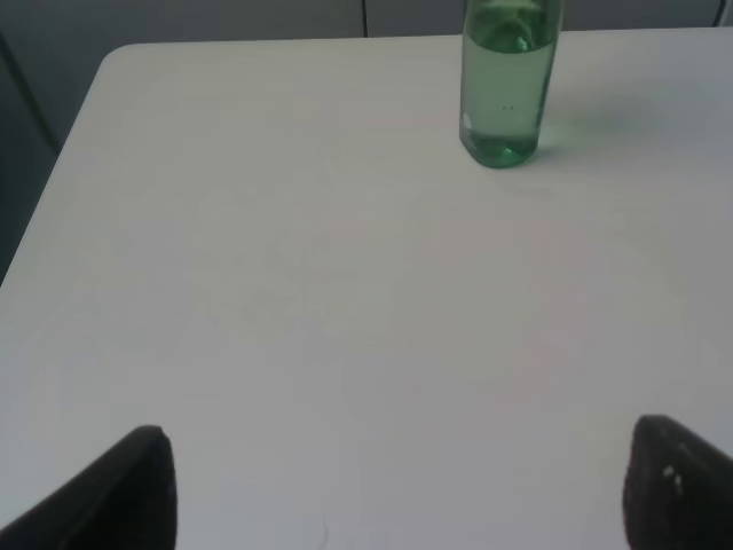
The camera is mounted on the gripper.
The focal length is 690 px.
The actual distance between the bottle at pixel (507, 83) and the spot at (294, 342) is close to 22.6 centimeters.
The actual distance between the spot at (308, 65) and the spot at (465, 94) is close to 17.8 centimeters.
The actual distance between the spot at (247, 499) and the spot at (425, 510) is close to 9.8 centimeters.
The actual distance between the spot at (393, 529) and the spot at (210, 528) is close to 9.9 centimeters.
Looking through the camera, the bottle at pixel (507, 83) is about 47.6 centimeters away.
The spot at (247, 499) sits 38.8 centimeters from the camera.
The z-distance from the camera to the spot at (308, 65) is 63.5 centimeters.
